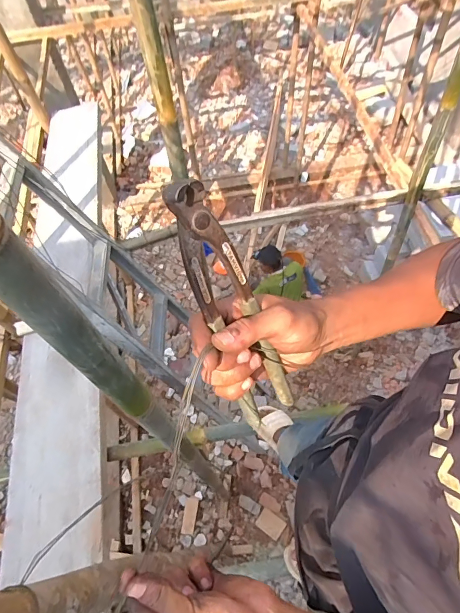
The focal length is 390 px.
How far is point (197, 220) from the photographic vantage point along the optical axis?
255 millimetres

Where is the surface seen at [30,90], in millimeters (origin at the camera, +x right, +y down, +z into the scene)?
(-1110, -1205, 2183)

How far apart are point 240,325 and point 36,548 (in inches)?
48.31

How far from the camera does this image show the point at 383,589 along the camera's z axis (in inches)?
12.80

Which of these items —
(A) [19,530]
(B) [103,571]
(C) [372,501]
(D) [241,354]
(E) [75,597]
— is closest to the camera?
(D) [241,354]

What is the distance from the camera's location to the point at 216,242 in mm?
271

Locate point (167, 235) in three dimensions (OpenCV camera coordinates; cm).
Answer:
(-29.4, -33.3, 183.7)

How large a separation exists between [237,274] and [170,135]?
127.5 cm

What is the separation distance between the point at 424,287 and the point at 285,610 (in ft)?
1.005

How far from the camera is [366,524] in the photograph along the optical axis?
351 millimetres

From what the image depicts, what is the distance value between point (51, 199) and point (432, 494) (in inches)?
60.91

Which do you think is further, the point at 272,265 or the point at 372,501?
the point at 272,265

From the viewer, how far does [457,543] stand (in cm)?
24.3

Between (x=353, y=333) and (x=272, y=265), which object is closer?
(x=353, y=333)

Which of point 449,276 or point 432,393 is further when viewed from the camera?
point 449,276

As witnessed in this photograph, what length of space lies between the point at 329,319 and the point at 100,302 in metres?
1.323

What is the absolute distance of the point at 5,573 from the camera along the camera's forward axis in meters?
1.089

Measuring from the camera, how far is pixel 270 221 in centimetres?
194.9

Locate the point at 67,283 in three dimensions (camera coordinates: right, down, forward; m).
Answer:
(-0.541, -0.075, 1.303)

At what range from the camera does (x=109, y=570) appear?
59.6cm

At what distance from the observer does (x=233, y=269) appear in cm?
28.6

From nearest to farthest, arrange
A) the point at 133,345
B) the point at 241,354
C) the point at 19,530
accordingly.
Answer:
the point at 241,354, the point at 19,530, the point at 133,345

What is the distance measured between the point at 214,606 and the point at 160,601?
4.2 centimetres
